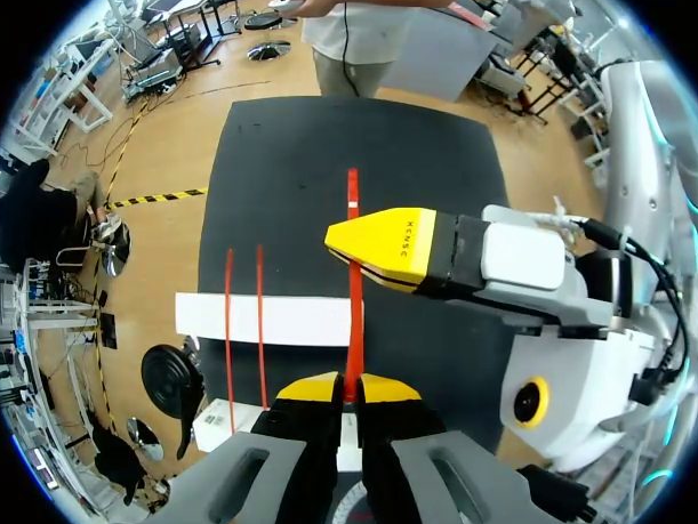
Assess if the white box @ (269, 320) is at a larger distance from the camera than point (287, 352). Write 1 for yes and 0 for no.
0

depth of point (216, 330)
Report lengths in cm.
Approximately 29.0 cm.

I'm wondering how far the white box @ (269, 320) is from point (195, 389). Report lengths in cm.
Roughly 73.5 cm.

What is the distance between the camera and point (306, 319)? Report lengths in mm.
That's 307 mm.

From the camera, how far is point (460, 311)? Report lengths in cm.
The depth is 44.4 cm.

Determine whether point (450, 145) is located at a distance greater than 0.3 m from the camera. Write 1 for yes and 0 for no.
1

